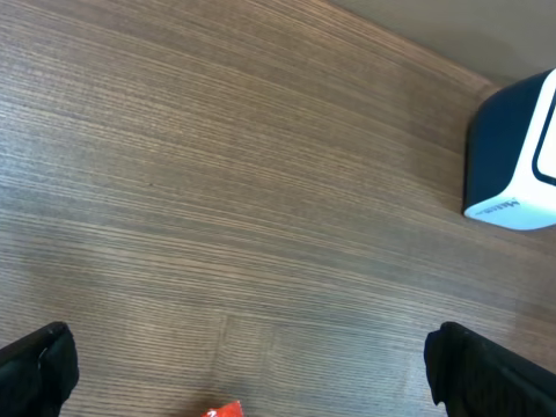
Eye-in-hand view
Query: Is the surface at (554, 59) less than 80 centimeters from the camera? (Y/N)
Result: Y.
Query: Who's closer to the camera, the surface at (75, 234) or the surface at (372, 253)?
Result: The surface at (75, 234) is in front.
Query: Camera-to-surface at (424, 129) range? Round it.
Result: Roughly 36 centimeters.
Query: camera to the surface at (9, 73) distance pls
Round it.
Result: Roughly 23 centimeters from the viewpoint.
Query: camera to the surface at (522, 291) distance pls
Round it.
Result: 37 centimeters, roughly.
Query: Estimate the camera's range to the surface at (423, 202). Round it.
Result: About 34 centimeters from the camera.
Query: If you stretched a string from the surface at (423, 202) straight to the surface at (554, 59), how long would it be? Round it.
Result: 20 centimeters
